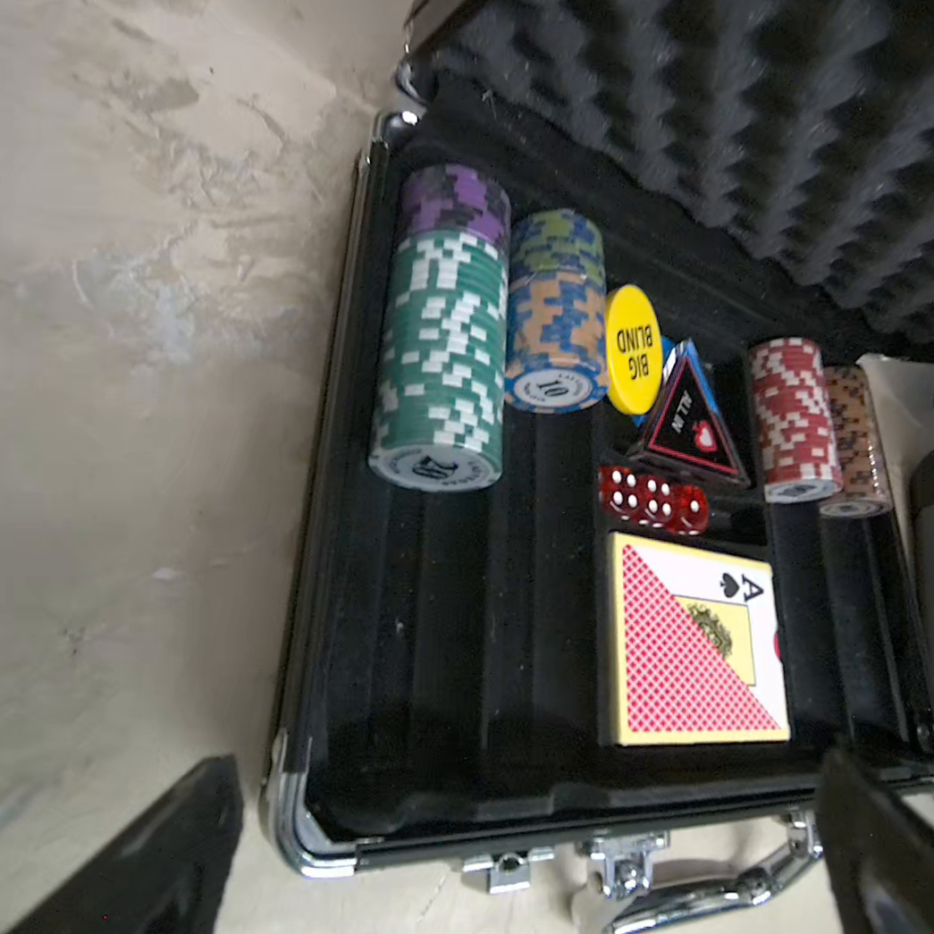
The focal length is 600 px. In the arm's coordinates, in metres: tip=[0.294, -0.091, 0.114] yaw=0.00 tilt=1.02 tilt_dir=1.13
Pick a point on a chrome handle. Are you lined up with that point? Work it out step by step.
Chrome handle: pixel (614, 888)
Spot straight below the gripper: (347, 756)
Offset right in the image ~ 0.077 m
Offset up in the image ~ -0.034 m
Image right, in the arm's axes = (cos(yaw), sin(yaw)) = (cos(0.00), sin(0.00)) = (1.000, 0.000)
Image up, in the arm's axes = (-sin(yaw), cos(yaw)) = (0.000, 1.000)
Move = offset right * image right + offset up * image up = 0.077 * (1.000, 0.000) + (-0.034) * (0.000, 1.000) = (0.077, -0.034) m
New position = tip + move = (0.294, -0.091) + (0.077, -0.034) = (0.371, -0.125) m
Distance to move = sqrt(0.077**2 + (-0.034)**2) = 0.084 m
Lined up (within 0.02 m)? 0.084 >= 0.02, so no
